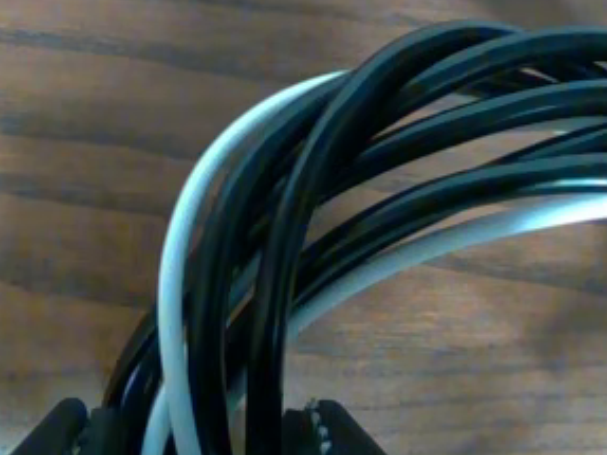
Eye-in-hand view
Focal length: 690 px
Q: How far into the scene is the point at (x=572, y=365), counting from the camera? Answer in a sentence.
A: The distance between the camera and the point at (x=572, y=365) comes out to 156 millimetres.
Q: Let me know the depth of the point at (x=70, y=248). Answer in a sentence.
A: The point at (x=70, y=248) has a depth from the camera of 125 millimetres.
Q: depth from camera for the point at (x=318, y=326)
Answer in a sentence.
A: In this image, the depth of the point at (x=318, y=326) is roughly 139 millimetres.
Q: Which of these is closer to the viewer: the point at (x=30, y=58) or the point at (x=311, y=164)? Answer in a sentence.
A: Looking at the point at (x=30, y=58) and the point at (x=311, y=164), the camera sits closer to the point at (x=311, y=164).
